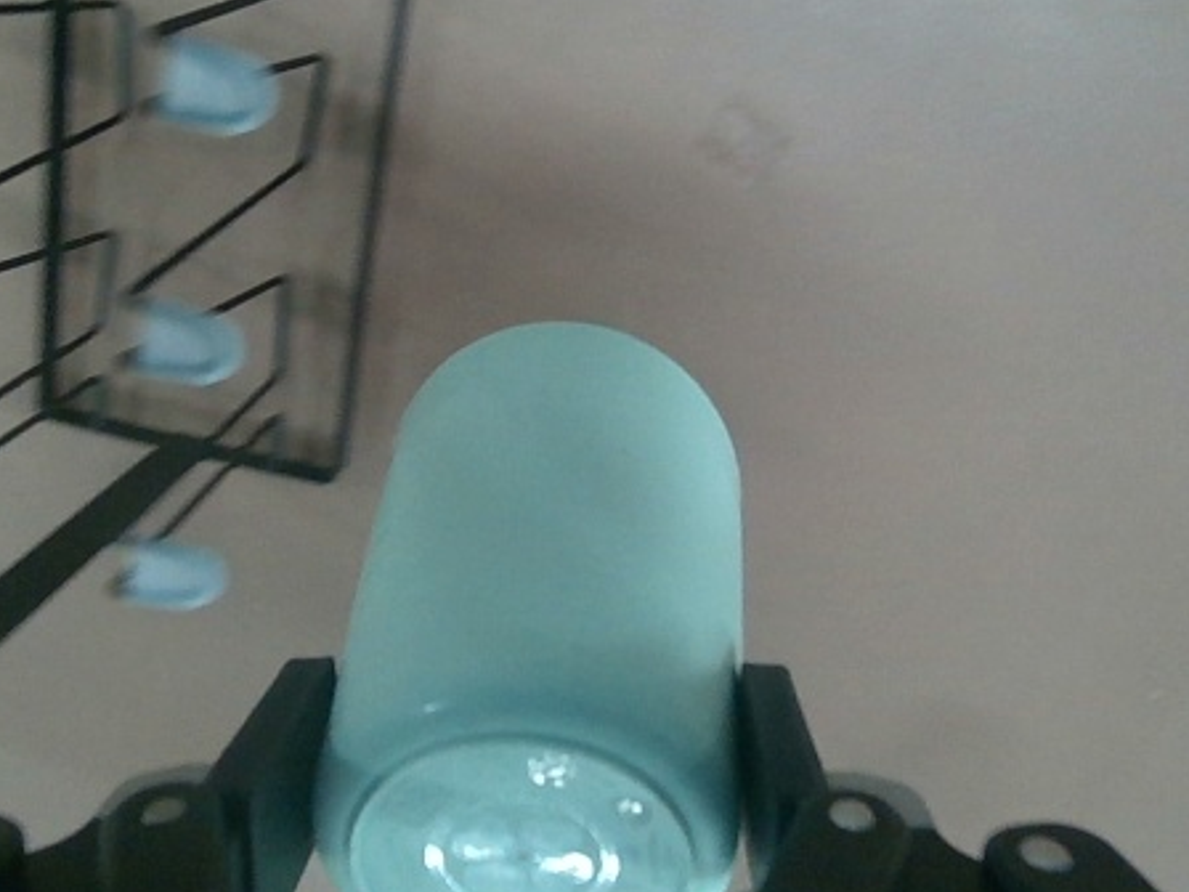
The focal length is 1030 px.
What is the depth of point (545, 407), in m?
0.173
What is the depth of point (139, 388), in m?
0.435
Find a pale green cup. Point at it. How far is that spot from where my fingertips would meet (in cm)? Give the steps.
Where the fingertips would meet: at (544, 712), depth: about 16.4 cm
Pale green cup: at (526, 787), depth: about 12.6 cm
Forward = object depth - fingertip depth = 12.6 - 16.4 = -3.8 cm
Right of the fingertips: about 0.0 cm
Down from the fingertips: about -0.5 cm
Total distance = sqrt(forward^2 + right^2 + down^2) = sqrt((-3.8)^2 + 0.0^2 + (-0.5)^2) = 3.8 cm
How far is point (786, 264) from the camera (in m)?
0.399
